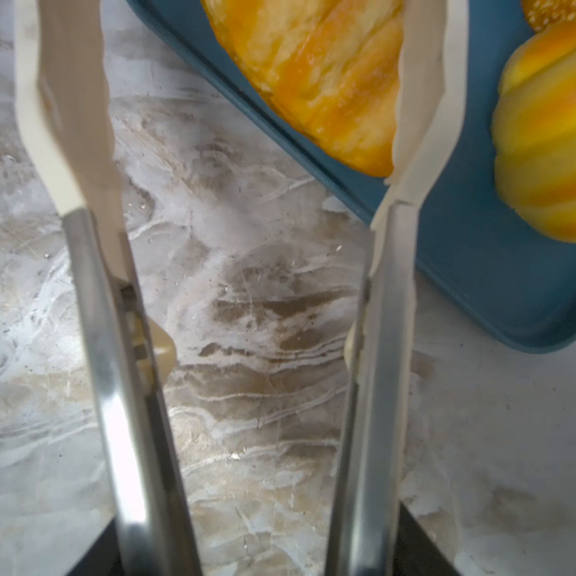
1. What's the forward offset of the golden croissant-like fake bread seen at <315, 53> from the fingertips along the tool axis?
About 2.6in.
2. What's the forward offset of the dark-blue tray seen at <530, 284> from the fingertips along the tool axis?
About 3.2in.
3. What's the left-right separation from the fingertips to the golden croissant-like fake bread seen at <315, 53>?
0.8in right.
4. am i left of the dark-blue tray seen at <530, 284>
Yes.
